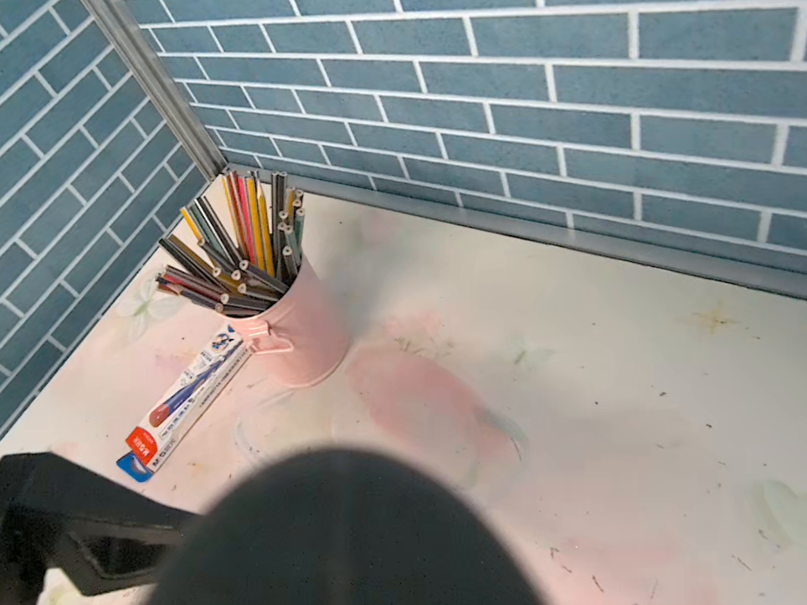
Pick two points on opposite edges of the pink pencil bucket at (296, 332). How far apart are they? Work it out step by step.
Actual size ≈ 8.3 cm
Edge pixels: (263, 360), (334, 304)
Size in pixels = √((334 − 263)² + (360 − 304)²) = 90 px
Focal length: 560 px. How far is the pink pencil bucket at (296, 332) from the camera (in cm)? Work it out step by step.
Depth = focal length × actual size ÷ size in pixels = 560 × 8.3 ÷ 90 = 51.6 cm
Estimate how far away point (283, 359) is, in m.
0.534
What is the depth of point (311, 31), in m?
0.585
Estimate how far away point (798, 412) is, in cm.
39.0
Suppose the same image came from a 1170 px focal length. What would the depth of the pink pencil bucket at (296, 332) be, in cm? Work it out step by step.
Depth = focal length × actual size ÷ size in pixels = 1170 × 8.3 ÷ 90 = 107.9 cm
